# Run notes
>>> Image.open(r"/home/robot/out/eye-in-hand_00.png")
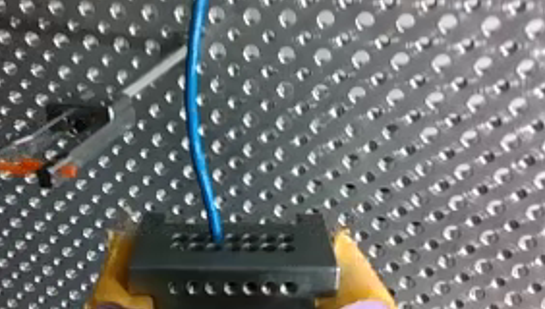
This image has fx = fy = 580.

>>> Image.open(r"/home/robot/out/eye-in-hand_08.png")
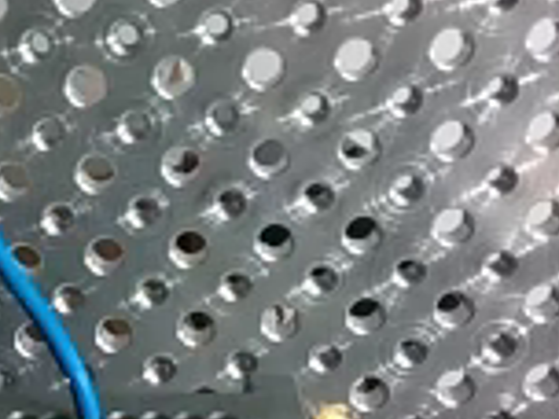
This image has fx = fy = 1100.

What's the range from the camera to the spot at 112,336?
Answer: 0.270 m.
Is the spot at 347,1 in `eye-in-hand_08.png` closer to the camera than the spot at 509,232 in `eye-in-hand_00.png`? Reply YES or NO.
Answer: YES.
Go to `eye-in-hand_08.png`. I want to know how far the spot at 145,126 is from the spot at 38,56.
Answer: 0.029 m.
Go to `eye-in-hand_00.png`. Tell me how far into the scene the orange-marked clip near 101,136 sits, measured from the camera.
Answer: 0.218 m.
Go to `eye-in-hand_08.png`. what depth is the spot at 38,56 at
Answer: 0.249 m.
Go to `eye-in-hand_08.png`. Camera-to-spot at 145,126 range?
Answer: 0.255 m.
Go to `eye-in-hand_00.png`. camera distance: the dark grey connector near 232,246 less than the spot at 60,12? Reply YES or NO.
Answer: YES.
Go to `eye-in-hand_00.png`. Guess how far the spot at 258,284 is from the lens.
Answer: 0.118 m.
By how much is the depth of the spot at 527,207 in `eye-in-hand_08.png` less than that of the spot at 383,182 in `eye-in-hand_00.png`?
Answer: 0.079 m.
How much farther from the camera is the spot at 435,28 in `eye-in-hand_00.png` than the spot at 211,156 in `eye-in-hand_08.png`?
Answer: 0.047 m.
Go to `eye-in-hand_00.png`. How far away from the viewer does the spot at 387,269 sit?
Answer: 0.370 m.
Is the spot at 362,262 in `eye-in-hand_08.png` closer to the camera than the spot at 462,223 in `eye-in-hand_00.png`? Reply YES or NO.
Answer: YES.
